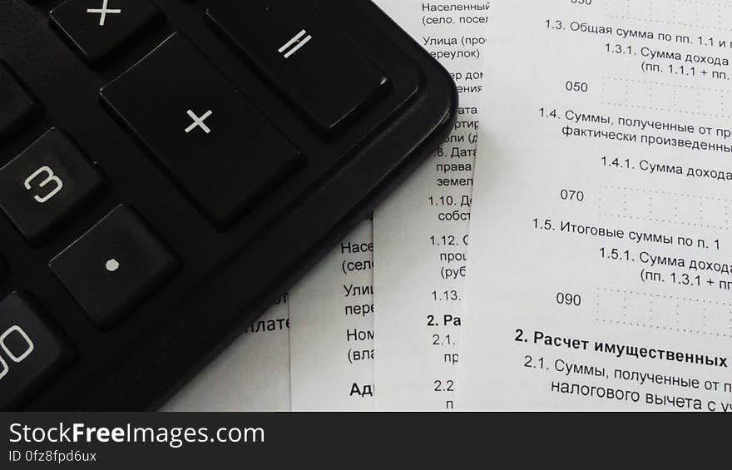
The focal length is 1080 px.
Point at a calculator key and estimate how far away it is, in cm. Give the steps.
Position in the image: (201, 130)
Edge pixels: (136, 65), (264, 193)
Apparent size = sqrt((264 - 136)^2 + (193 - 65)^2) = 181 px
Physical size ≈ 2.7 cm
Distance = focal length * physical size / apparent size = 1080 * 2.7 / 181 = 16.1 cm
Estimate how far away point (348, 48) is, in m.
0.166
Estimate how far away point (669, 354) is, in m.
0.170
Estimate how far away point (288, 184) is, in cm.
16.1
